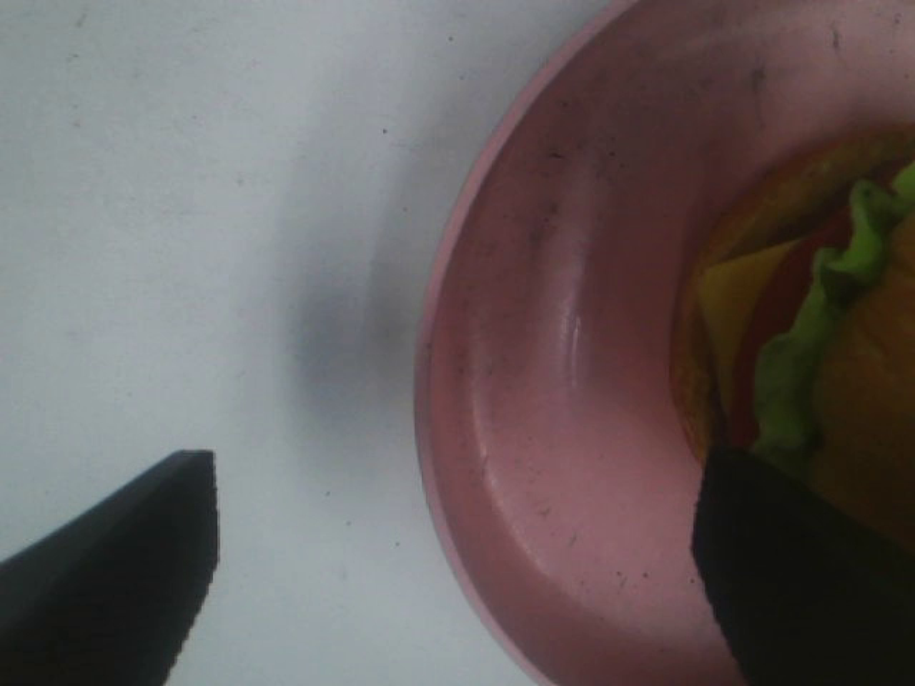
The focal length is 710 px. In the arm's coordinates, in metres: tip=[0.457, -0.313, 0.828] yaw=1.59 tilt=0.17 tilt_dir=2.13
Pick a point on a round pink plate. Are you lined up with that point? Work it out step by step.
Round pink plate: pixel (545, 400)
Spot straight below the gripper: (419, 377)
Gap right in the picture ≈ 0.033 m
Gap up in the picture ≈ -0.009 m
Picture right, in the arm's axes = (cos(yaw), sin(yaw)) = (cos(1.59), sin(1.59)) = (-0.019, 1.000)
Picture up, in the arm's axes = (-sin(yaw), cos(yaw)) = (-1.000, -0.019)
Move = gap right × picture right + gap up × picture up = 0.033 × (-0.019, 1.000) + (-0.009) × (-1.000, -0.019) = (0.008, 0.033) m
New position = tip + move = (0.457, -0.313) + (0.008, 0.033) = (0.465, -0.280) m
Distance to move = √(0.008² + 0.033²) = 0.034 m
Lined up (within 0.02 m)? 0.034 ≥ 0.02, so no
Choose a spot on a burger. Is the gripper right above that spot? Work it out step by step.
Burger: pixel (838, 330)
Spot straight below the gripper: (419, 377)
Gap right in the picture ≈ 0.064 m
Gap up in the picture ≈ 0.029 m
Picture right, in the arm's axes = (cos(yaw), sin(yaw)) = (cos(1.59), sin(1.59)) = (-0.019, 1.000)
Picture up, in the arm's axes = (-sin(yaw), cos(yaw)) = (-1.000, -0.019)
Move = gap right × picture right + gap up × picture up = 0.064 × (-0.019, 1.000) + 0.029 × (-1.000, -0.019) = (-0.030, 0.063) m
New position = tip + move = (0.457, -0.313) + (-0.030, 0.063) = (0.427, -0.250) m
Distance to move = √((-0.030)² + 0.063²) = 0.070 m
Lined up (within 0.02 m)? 0.070 ≥ 0.02, so no
